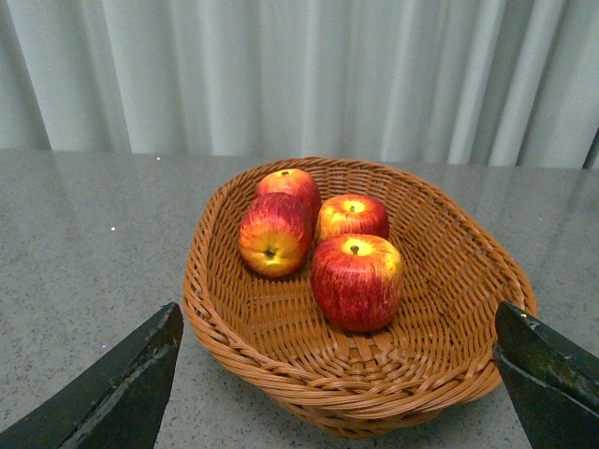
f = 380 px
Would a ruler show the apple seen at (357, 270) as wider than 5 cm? Yes.
